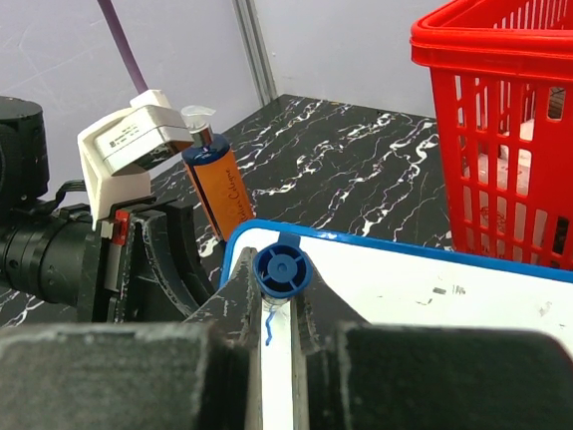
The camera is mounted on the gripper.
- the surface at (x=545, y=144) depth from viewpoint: 25 cm
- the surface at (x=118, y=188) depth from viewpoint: 23 cm
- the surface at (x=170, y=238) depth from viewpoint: 25 cm
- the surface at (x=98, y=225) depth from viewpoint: 21 cm
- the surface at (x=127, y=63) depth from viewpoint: 25 cm
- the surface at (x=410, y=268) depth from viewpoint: 22 cm
